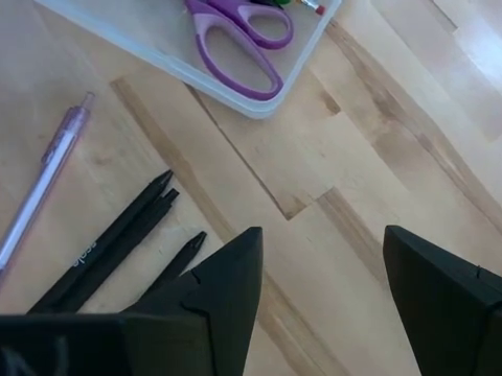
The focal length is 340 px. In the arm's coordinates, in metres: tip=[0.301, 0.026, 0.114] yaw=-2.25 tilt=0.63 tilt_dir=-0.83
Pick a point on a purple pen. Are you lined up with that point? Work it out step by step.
Purple pen: at (76, 116)
Going straight down, the gripper lands at: (295, 262)
Gap right in the picture ~ -0.147 m
Gap up in the picture ~ 0.091 m
Picture right, in the arm's axes = (cos(yaw), sin(yaw)) = (cos(-2.25), sin(-2.25)) = (-0.628, -0.778)
Picture up, in the arm's axes = (-sin(yaw), cos(yaw)) = (0.778, -0.628)
Move = gap right * picture right + gap up * picture up = -0.147 * (-0.628, -0.778) + 0.091 * (0.778, -0.628) = (0.163, 0.057) m
Goal = tip + move = (0.301, 0.026) + (0.163, 0.057) = (0.464, 0.083) m
Length of the move = sqrt(0.163**2 + 0.057**2) = 0.173 m
Lined up (within 0.02 m)? 0.173 >= 0.02, so no
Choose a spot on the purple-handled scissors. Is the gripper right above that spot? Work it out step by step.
Purple-handled scissors: at (223, 20)
Going straight down, the gripper lands at: (295, 262)
Gap right in the picture ~ -0.056 m
Gap up in the picture ~ 0.173 m
Picture right, in the arm's axes = (cos(yaw), sin(yaw)) = (cos(-2.25), sin(-2.25)) = (-0.628, -0.778)
Picture up, in the arm's axes = (-sin(yaw), cos(yaw)) = (0.778, -0.628)
Move = gap right * picture right + gap up * picture up = -0.056 * (-0.628, -0.778) + 0.173 * (0.778, -0.628) = (0.170, -0.065) m
Goal = tip + move = (0.301, 0.026) + (0.170, -0.065) = (0.471, -0.039) m
Length of the move = sqrt(0.170**2 + (-0.065)**2) = 0.182 m
Lined up (within 0.02 m)? 0.182 >= 0.02, so no
